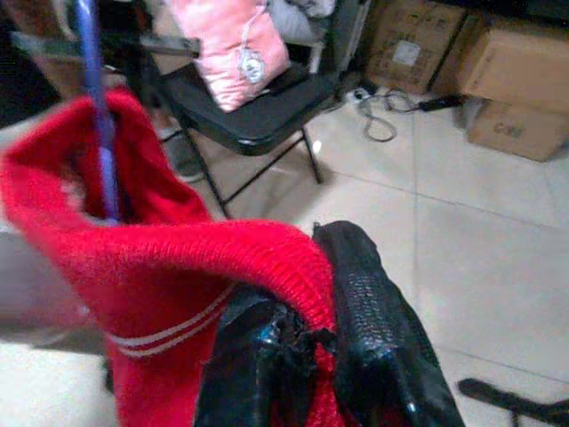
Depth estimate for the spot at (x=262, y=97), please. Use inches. 35.6 inches
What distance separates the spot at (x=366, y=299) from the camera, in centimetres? 6.1 centimetres
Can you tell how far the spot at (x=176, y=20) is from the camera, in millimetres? 751 millimetres
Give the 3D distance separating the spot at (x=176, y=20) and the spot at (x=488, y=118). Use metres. 1.112 metres
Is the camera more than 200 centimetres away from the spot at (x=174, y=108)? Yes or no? No
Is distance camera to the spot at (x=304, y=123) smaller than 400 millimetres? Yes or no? No
